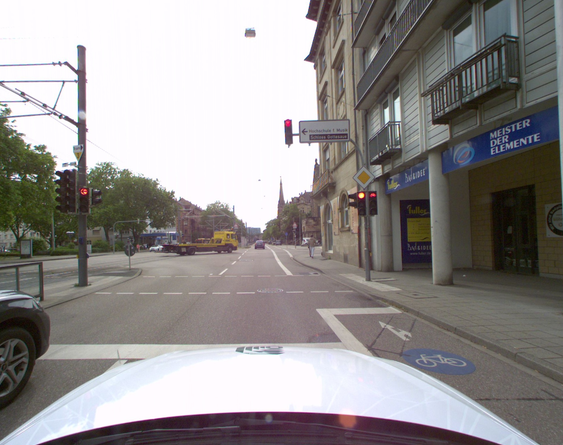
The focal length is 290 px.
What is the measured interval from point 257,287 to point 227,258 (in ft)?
50.6

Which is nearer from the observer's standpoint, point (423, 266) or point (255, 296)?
point (255, 296)

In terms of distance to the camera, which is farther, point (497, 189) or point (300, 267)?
point (300, 267)

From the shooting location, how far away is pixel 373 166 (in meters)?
13.0

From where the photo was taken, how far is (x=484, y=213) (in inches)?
481

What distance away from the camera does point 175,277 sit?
1140 cm

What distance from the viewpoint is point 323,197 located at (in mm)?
21437

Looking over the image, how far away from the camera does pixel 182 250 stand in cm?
2936

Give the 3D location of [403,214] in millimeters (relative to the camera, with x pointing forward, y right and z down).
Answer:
(12836, 5087, -299)

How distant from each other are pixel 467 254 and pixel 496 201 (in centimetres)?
233

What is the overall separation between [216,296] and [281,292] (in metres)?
1.82

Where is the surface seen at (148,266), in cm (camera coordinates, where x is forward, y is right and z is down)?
(1696, -826, 267)

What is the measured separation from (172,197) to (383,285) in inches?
3025

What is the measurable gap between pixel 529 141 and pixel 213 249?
29495 mm

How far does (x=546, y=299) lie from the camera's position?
254 inches

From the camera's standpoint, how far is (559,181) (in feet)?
17.7

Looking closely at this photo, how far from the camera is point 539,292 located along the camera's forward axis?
7.23 meters

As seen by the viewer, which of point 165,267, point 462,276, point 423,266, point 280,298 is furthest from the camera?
point 165,267

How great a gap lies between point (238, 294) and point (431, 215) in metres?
6.11

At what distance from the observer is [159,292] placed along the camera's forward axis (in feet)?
26.2

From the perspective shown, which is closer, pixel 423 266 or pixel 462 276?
pixel 462 276

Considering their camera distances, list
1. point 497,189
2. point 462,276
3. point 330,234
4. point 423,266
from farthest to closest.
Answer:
point 330,234 > point 423,266 > point 497,189 > point 462,276

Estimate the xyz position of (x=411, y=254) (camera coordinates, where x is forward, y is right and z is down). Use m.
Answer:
(12.75, 5.42, 1.38)
